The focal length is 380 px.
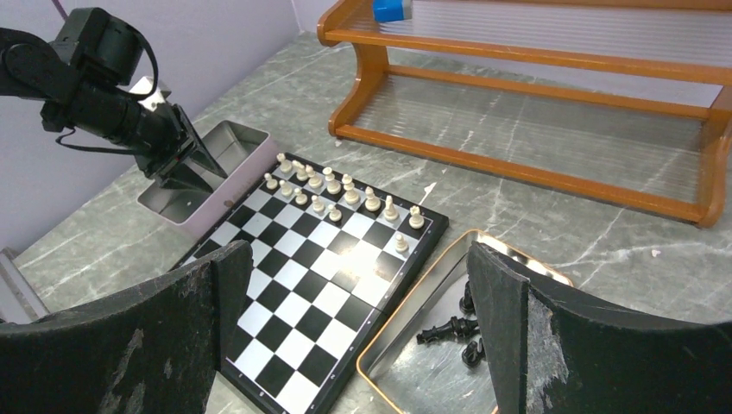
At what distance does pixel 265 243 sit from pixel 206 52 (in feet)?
1.538

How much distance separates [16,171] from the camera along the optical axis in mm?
565

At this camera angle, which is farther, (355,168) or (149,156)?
(355,168)

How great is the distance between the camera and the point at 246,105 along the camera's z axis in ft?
2.368

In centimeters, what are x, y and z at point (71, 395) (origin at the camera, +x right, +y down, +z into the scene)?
(-5.0, 3.2, 6.2)

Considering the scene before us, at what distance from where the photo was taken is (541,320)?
84mm

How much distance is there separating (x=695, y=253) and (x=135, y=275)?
0.678 m

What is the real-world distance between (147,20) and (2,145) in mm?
290

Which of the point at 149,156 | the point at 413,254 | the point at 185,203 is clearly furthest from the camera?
the point at 185,203

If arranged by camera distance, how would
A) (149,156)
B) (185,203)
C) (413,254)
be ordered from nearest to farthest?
(413,254) < (149,156) < (185,203)

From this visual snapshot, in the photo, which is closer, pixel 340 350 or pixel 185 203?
pixel 340 350

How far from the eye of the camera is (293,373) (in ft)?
1.225

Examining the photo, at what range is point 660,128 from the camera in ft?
1.631

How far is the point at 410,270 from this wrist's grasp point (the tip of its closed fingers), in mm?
283

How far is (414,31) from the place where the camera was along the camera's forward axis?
1.559ft

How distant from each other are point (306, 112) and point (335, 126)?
0.115 m

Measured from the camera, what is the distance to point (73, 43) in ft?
1.239

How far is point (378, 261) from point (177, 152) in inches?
11.39

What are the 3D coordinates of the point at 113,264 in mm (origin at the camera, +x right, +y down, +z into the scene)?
(-372, 85, 532)

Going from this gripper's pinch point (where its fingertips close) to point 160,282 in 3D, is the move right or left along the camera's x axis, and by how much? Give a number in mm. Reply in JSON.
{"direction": "left", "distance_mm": 50}

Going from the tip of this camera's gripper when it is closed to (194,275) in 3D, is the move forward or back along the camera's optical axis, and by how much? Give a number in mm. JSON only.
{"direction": "back", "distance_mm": 46}

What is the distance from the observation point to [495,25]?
0.452 meters

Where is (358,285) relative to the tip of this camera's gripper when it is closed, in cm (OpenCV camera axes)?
(-1.0, 7.2, 27.1)

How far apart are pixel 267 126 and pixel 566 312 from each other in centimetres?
65.2

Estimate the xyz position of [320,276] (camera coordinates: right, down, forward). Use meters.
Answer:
(-0.061, 0.083, 0.437)

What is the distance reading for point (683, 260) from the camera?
0.387 m

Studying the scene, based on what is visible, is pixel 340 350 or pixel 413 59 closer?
pixel 340 350
